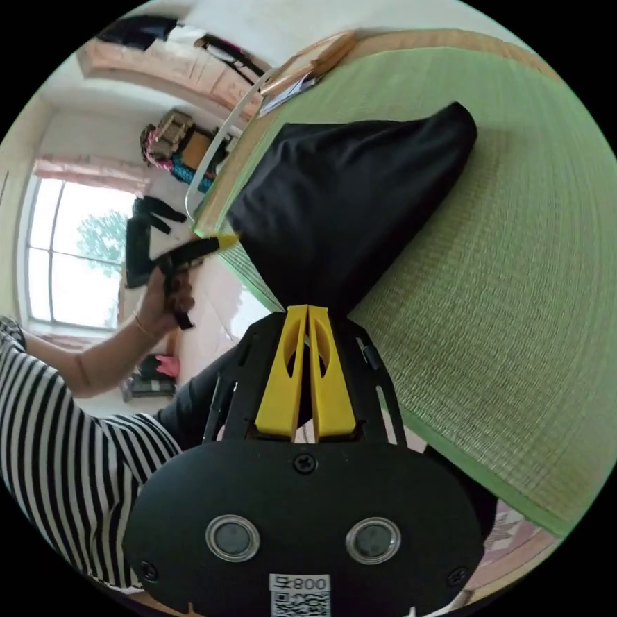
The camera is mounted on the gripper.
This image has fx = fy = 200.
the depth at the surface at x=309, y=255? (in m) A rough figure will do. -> 0.24
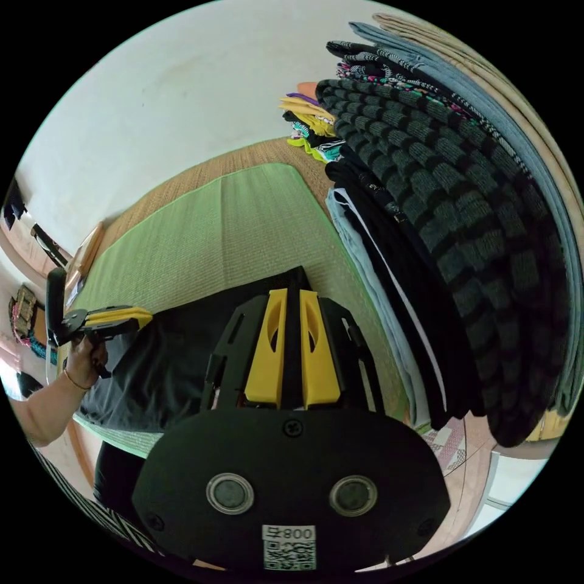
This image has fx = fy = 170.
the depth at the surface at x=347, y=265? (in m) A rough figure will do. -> 0.26
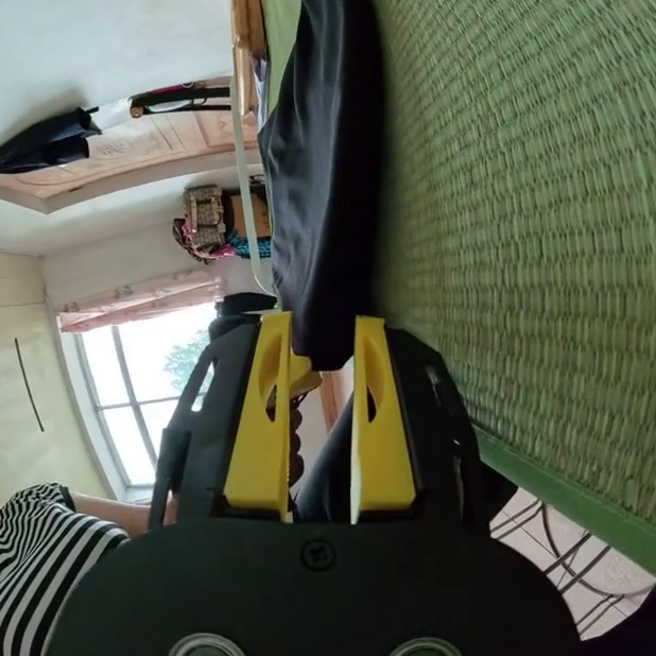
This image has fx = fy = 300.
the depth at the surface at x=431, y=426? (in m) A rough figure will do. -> 0.08
